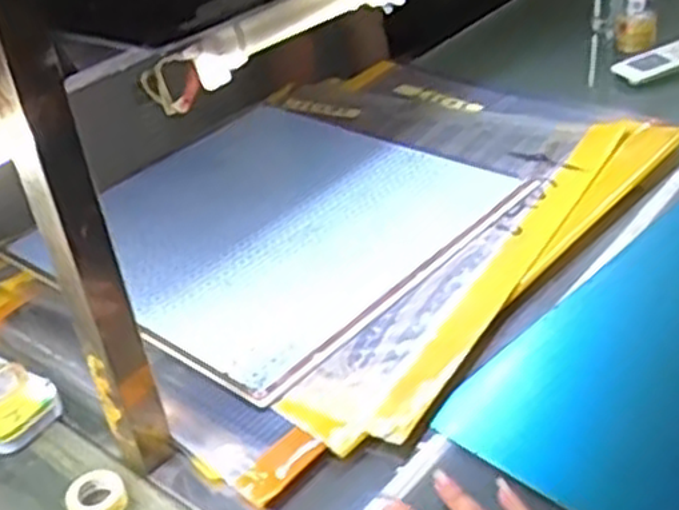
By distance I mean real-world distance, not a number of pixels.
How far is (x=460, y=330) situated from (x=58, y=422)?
31.7 centimetres

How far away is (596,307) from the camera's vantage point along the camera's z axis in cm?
78.8

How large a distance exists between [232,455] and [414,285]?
0.220 m

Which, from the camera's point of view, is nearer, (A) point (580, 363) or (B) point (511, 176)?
(A) point (580, 363)

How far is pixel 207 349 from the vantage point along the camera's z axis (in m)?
0.709

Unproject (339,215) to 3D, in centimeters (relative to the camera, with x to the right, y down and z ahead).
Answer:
(0.0, -3.7, 84.5)

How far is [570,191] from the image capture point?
2.690 ft

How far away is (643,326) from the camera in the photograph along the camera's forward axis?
0.785 meters

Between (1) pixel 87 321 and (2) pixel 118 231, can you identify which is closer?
(1) pixel 87 321

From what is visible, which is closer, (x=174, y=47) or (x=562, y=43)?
(x=174, y=47)

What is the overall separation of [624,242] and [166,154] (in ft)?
1.605

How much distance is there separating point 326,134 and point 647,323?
0.409 meters

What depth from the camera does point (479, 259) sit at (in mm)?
761

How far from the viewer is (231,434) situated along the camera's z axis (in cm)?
63.6

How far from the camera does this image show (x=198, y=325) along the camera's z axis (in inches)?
28.94

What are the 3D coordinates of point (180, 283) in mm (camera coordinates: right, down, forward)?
(-141, 25, 787)

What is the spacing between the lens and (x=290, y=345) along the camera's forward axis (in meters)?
0.695

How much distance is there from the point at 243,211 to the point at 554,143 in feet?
1.049

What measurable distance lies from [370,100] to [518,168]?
9.55 inches

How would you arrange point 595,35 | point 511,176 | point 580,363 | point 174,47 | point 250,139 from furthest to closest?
point 595,35, point 250,139, point 511,176, point 580,363, point 174,47

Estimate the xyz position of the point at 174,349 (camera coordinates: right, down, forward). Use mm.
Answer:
(-132, 75, 708)

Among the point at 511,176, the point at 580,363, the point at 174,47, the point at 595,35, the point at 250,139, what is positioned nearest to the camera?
the point at 174,47

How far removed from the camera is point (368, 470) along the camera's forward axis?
61.3 centimetres
